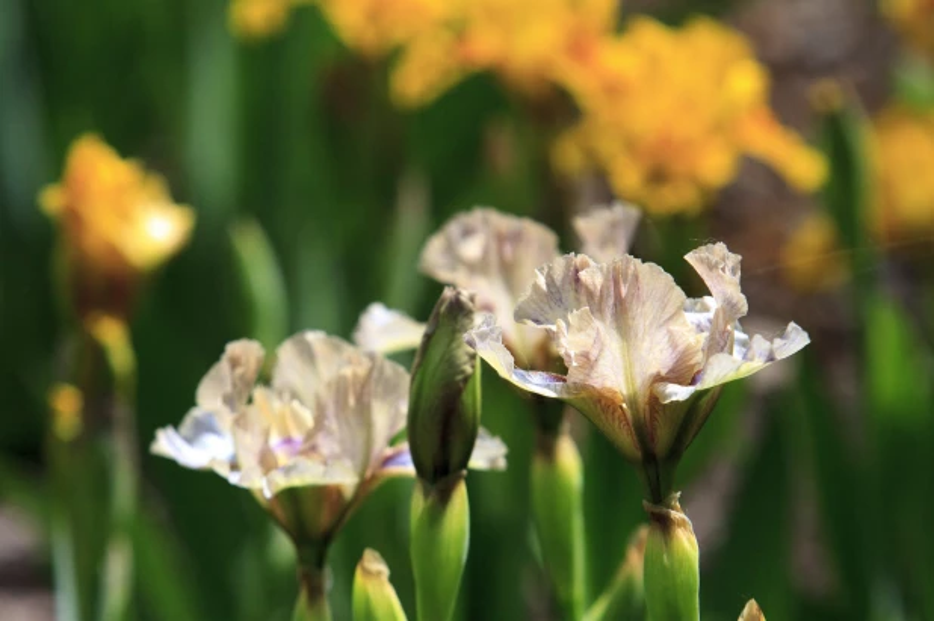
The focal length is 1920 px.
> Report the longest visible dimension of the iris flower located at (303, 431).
70 mm
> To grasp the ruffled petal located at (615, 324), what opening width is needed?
33 mm
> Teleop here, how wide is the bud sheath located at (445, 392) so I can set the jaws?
13 mm
